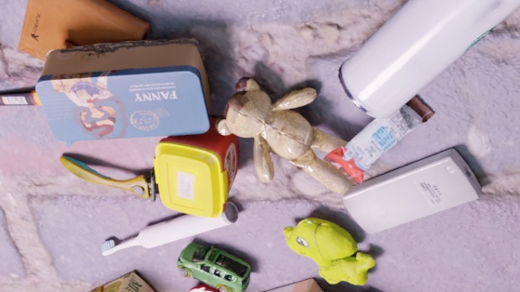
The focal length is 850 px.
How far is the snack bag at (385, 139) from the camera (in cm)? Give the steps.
Edges: (342, 170), (421, 97)
Real size ≈ 10.3 cm
Size in pixels = √((421 − 342)² + (170 − 97)²) = 108 px
Depth = focal length × real size ÷ size in pixels = 850 × 10.3 ÷ 108 = 81.1 cm
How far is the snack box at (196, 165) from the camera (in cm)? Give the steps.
Edges: (211, 125), (211, 217)
Real size ≈ 9.7 cm
Size in pixels = 217 − 125 = 92 px
Depth = focal length × real size ÷ size in pixels = 850 × 9.7 ÷ 92 = 89.6 cm
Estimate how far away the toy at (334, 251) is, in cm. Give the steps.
Edges: (298, 221), (366, 282)
Real size ≈ 10.0 cm
Size in pixels = √((366 − 298)² + (282 − 221)²) = 91 px
Depth = focal length × real size ÷ size in pixels = 850 × 10.0 ÷ 91 = 93.4 cm
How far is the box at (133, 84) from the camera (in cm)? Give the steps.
Edges: (36, 96), (208, 84)
Real size ≈ 17.5 cm
Size in pixels = √((208 − 36)² + (96 − 84)²) = 172 px
Depth = focal length × real size ÷ size in pixels = 850 × 17.5 ÷ 172 = 86.5 cm
